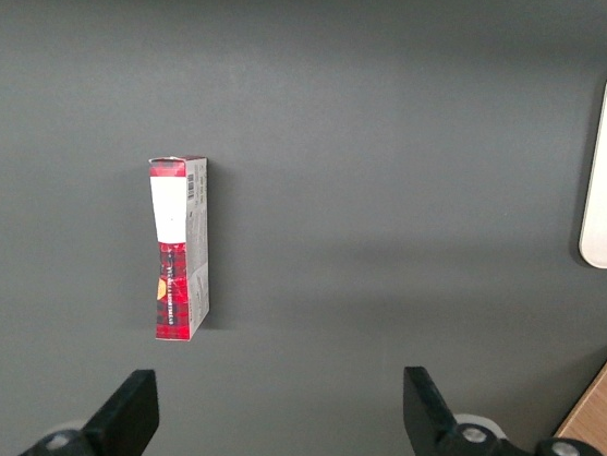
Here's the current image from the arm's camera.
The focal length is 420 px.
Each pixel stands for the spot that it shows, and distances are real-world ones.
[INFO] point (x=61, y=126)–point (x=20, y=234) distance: 15 centimetres.
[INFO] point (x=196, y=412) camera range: 59 centimetres.
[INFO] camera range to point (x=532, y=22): 50 centimetres.
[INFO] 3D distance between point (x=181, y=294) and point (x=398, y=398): 35 centimetres.
